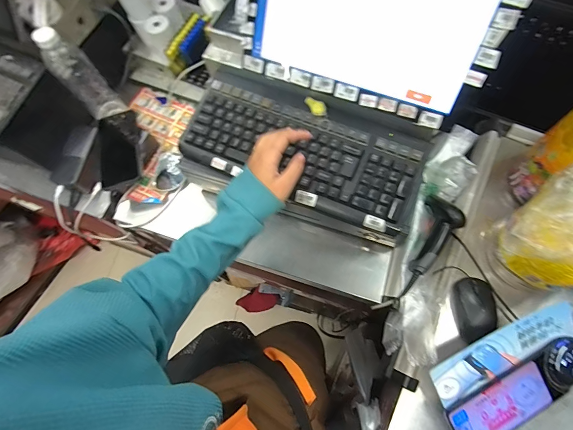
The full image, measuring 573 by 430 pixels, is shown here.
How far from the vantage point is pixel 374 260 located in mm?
585

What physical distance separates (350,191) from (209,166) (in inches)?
9.59

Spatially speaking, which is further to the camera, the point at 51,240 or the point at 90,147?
the point at 51,240

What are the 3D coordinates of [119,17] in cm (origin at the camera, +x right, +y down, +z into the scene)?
(-32.8, -39.1, 66.8)

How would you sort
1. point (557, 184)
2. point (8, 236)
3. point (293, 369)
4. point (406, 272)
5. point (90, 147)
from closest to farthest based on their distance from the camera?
1. point (557, 184)
2. point (293, 369)
3. point (406, 272)
4. point (90, 147)
5. point (8, 236)

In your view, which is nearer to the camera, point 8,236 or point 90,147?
point 90,147

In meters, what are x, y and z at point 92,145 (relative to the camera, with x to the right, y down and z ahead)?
(-0.389, -0.141, 0.686)

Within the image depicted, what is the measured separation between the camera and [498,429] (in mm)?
435

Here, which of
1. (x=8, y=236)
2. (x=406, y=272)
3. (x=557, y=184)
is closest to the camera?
(x=557, y=184)

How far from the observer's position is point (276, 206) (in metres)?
0.42

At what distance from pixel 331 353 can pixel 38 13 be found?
4.096 feet

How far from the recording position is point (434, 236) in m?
0.55

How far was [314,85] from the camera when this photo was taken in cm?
48.8

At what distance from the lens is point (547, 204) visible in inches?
15.14

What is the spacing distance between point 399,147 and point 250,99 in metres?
0.26

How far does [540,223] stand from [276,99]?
421mm

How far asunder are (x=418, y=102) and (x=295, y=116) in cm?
19.3

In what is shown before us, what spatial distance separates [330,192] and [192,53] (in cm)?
44.7

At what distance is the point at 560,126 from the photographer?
48.8 centimetres

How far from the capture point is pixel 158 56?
2.370 ft

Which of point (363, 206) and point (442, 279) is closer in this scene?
point (363, 206)

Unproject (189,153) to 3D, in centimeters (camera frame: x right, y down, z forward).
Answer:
(-16.2, -10.4, 56.1)

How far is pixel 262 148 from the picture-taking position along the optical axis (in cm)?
43.2
